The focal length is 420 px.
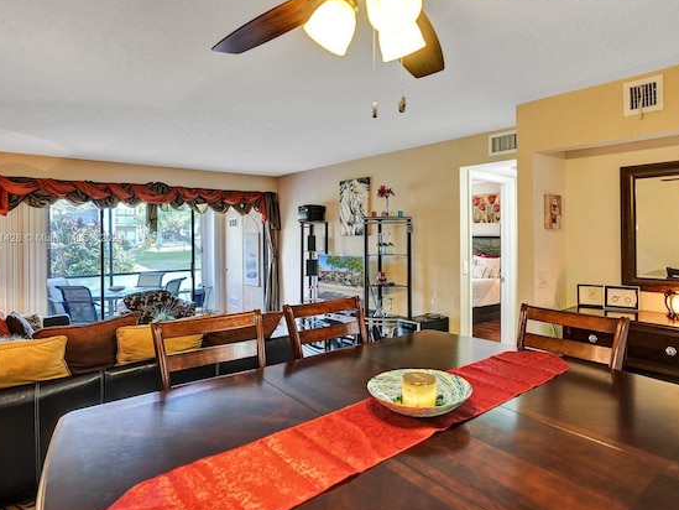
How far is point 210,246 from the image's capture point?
7590 mm

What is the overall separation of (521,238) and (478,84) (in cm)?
113

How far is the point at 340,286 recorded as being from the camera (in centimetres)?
542

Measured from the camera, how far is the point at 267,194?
674cm

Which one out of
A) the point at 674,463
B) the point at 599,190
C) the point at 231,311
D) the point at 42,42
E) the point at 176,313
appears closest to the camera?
the point at 674,463

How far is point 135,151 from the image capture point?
4.80 m

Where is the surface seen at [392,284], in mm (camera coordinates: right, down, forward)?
(614, 327, 4741)

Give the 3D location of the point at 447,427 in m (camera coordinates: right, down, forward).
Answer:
(0.30, 0.48, 1.16)

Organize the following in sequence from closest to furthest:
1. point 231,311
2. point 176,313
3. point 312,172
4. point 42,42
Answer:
point 42,42 → point 176,313 → point 312,172 → point 231,311

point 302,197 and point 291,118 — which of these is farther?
point 302,197

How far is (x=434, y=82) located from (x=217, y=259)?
5.83 meters

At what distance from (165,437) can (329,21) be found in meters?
1.28

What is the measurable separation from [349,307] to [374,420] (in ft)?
3.13

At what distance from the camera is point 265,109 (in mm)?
3209

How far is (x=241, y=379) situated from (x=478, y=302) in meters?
5.15

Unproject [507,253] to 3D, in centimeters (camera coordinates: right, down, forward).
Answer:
(180, -2, 435)

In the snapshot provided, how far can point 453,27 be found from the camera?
1925mm

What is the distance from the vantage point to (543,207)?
9.77 feet

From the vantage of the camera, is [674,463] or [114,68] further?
[114,68]

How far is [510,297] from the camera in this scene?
4.38 m

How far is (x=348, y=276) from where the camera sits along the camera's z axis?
5309mm

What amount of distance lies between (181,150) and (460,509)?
15.5ft
